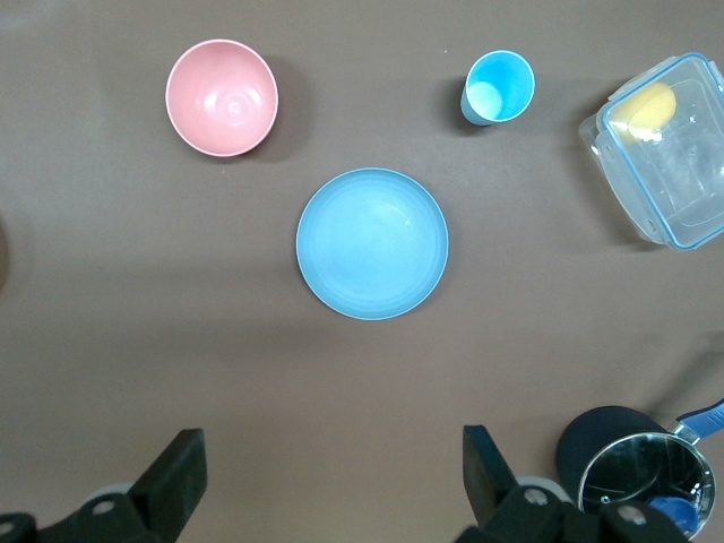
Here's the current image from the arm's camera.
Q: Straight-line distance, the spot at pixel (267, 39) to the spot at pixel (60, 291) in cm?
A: 45.1
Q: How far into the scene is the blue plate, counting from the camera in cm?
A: 59.4
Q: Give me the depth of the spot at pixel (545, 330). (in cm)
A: 61.3
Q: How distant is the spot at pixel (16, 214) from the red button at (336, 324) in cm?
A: Not in the image
